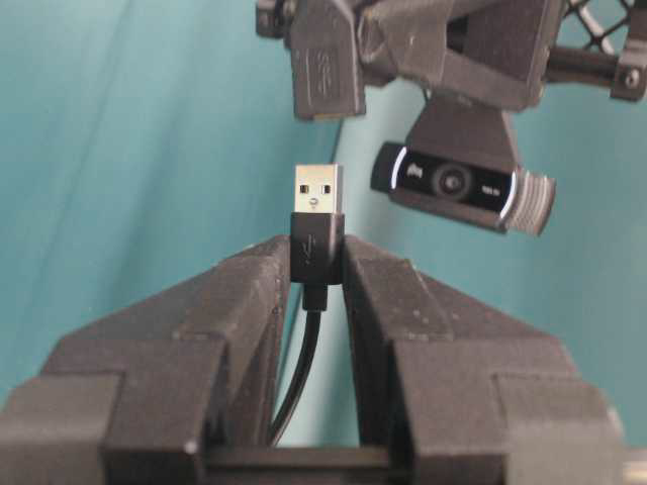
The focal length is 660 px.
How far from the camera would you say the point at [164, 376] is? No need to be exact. About 3in.
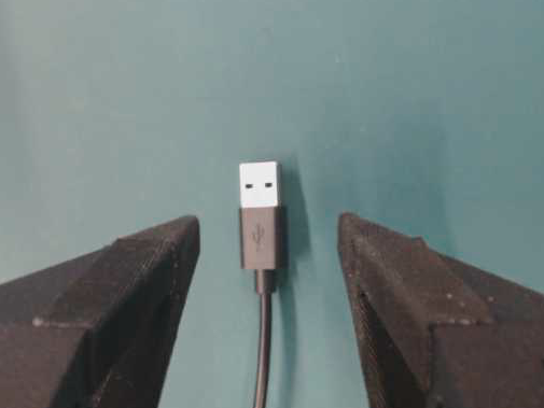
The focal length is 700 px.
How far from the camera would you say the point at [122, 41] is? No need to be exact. About 8in.
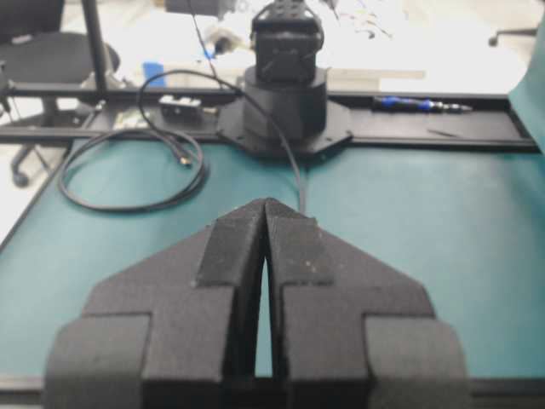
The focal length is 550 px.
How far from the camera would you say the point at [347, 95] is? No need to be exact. About 32in.
